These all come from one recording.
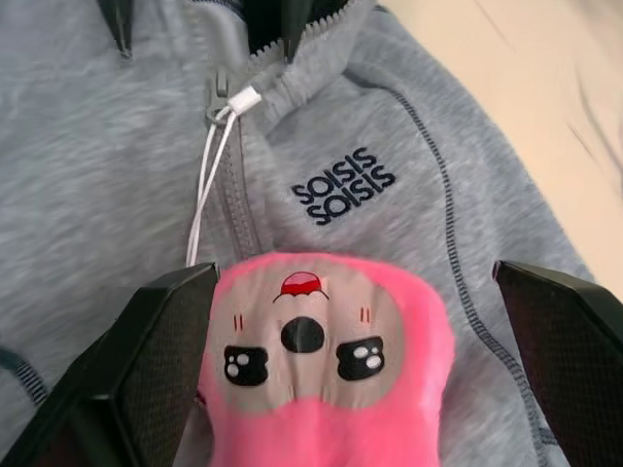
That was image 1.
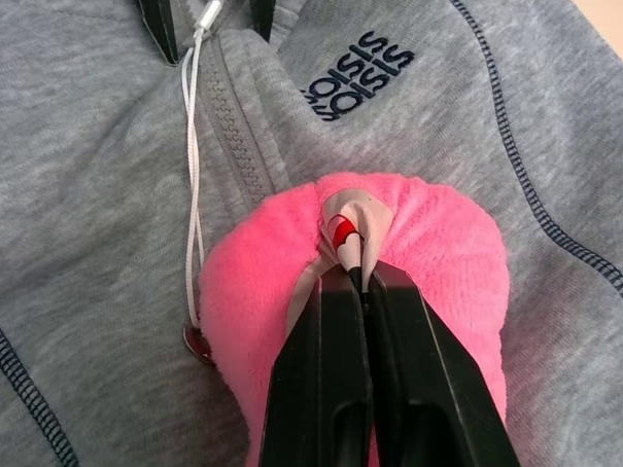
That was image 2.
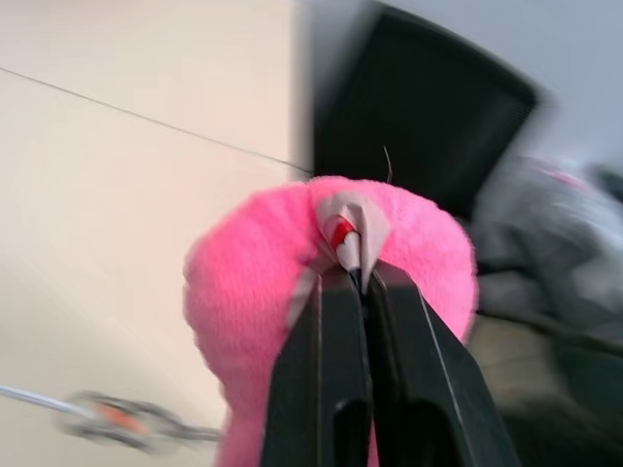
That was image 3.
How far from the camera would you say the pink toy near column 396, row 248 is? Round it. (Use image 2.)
10 cm
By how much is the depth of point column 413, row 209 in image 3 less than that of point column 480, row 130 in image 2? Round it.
3 cm
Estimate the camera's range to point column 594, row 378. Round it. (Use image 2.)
11 cm
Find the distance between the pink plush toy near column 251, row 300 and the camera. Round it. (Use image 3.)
9 cm
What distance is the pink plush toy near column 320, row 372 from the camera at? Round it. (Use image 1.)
10 cm
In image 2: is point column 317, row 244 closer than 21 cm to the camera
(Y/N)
Y
